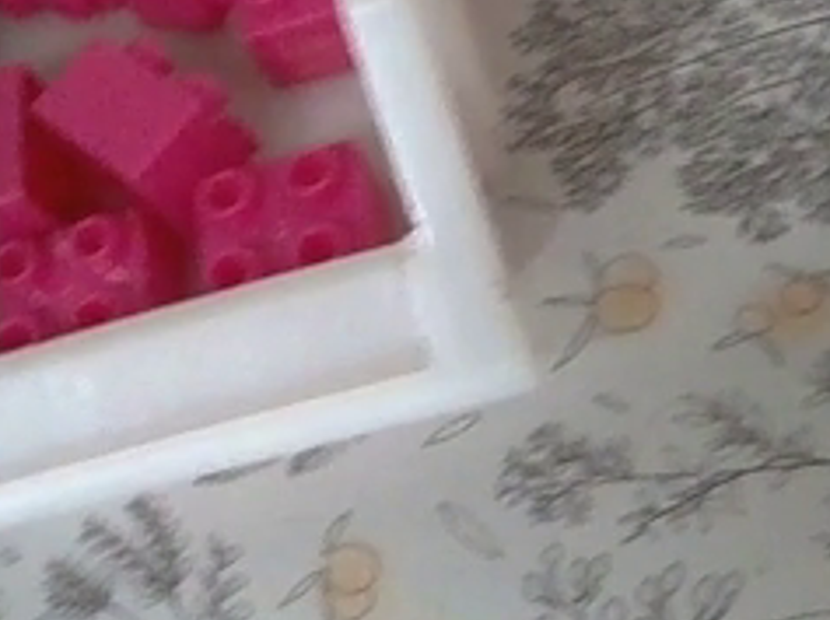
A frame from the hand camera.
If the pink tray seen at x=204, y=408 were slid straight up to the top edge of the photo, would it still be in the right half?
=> No.
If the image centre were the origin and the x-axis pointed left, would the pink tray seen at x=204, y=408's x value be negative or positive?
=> Positive.
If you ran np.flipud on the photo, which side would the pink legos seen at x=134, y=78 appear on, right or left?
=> Left.
